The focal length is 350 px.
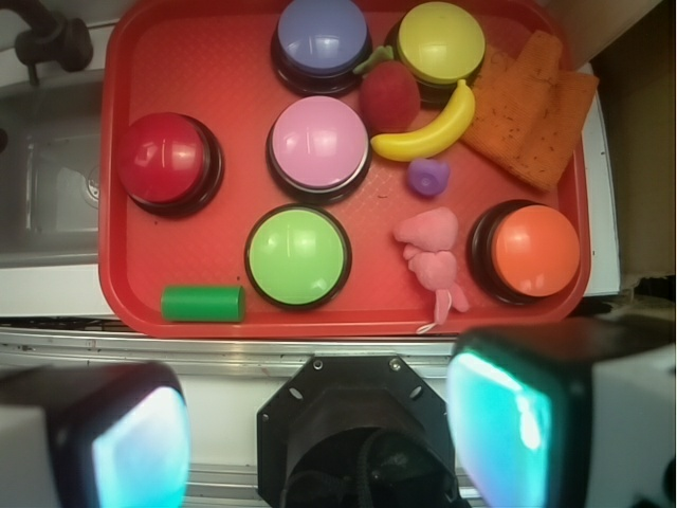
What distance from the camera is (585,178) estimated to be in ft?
0.93

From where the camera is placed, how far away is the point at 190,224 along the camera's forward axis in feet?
0.96

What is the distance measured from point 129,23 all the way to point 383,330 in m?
0.34

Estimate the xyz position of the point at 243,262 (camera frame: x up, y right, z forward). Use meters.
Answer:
(-0.003, -0.065, 0.291)

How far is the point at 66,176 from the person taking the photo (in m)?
0.29

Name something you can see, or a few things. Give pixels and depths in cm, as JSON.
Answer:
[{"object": "toy", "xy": [434, 251], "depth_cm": 26.2}, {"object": "green button", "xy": [296, 256], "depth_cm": 25.9}]

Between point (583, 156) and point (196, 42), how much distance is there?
0.35m

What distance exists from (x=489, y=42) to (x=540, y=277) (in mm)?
213

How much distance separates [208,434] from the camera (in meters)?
0.28

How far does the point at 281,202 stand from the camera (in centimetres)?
29.3

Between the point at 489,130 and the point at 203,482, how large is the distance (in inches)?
14.73

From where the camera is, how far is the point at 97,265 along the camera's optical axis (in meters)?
0.29

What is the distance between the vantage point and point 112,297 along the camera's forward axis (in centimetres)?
27.5

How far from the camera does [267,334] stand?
27.9 cm

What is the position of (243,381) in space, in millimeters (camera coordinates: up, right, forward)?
(-101, -64, 285)
